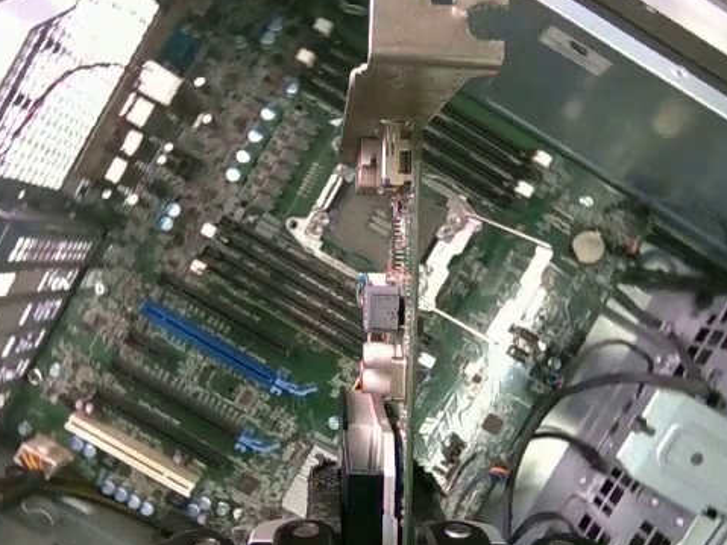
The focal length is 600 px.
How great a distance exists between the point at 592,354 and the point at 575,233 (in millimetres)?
77

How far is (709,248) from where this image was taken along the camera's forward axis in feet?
1.24

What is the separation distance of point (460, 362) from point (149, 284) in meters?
0.20

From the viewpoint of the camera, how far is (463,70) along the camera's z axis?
0.352ft

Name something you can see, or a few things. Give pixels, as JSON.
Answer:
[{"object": "gpu", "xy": [380, 311]}]

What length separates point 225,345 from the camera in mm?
351

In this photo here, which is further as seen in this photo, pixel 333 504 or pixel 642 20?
pixel 642 20

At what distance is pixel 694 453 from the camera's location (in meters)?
0.29

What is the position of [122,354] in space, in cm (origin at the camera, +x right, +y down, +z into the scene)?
(-14.9, 5.1, 36.0)

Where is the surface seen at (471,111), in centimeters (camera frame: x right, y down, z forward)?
(6.4, -9.6, 36.4)

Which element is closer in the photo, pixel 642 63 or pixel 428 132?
pixel 642 63

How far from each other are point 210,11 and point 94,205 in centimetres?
13.1

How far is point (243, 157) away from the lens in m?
0.35

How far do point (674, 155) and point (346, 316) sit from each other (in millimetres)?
192

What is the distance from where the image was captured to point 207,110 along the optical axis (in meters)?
0.36

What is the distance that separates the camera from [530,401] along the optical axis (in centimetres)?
37.2

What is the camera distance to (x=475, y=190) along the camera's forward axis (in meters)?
0.36

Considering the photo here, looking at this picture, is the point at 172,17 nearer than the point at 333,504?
No
